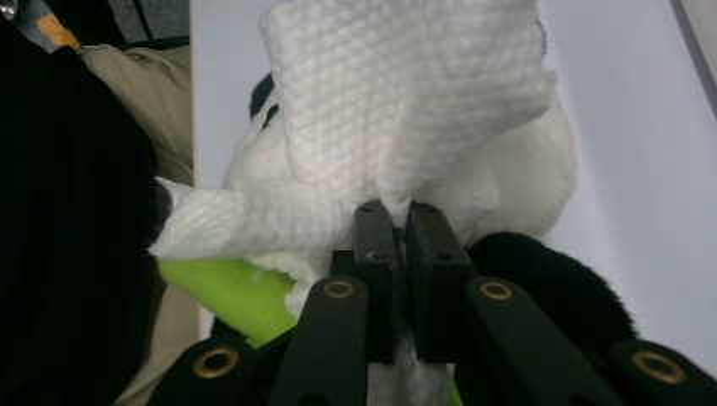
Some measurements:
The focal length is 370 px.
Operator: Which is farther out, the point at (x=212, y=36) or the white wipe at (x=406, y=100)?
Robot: the point at (x=212, y=36)
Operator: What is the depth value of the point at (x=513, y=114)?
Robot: 89 millimetres
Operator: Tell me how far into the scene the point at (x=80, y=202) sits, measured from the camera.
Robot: 266 millimetres
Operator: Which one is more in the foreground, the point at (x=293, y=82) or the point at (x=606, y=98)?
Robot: the point at (x=293, y=82)
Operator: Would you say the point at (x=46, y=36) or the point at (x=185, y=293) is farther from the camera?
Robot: the point at (x=46, y=36)
